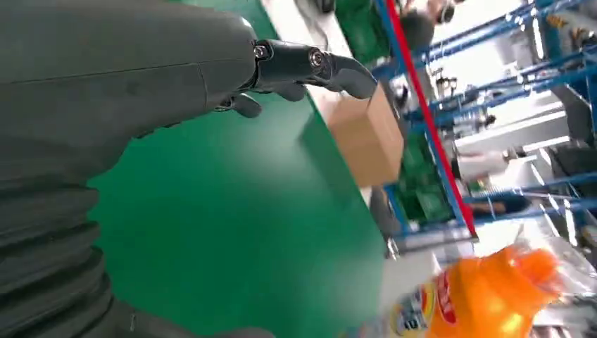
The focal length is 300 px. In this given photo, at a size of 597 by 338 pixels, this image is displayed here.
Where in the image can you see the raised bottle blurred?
(486, 296)

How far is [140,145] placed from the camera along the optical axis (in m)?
0.309

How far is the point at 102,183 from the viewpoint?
264mm
